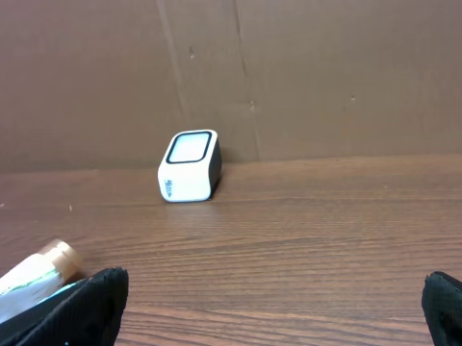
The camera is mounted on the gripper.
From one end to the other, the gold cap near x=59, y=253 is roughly 0.044m.
